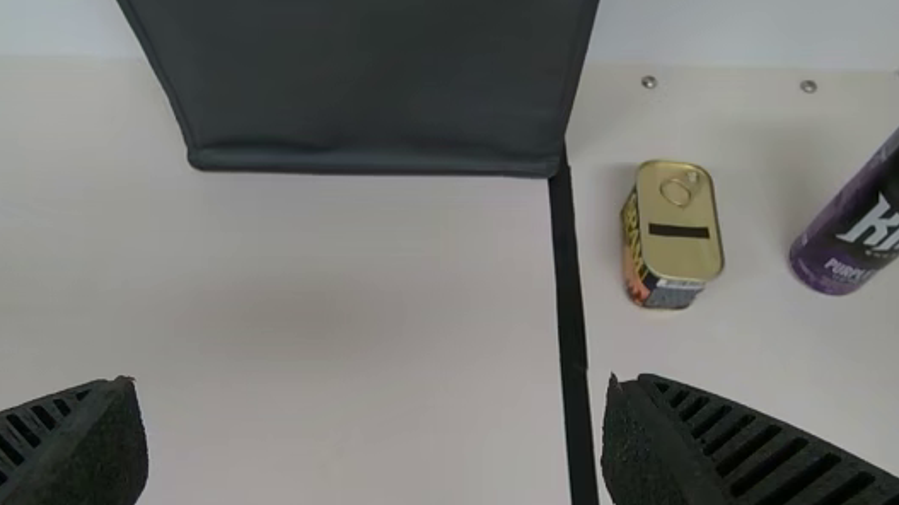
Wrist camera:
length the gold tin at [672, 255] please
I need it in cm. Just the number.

10.6

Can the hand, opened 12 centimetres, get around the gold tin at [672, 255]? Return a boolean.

true

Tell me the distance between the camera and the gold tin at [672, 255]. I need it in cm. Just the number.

45.5

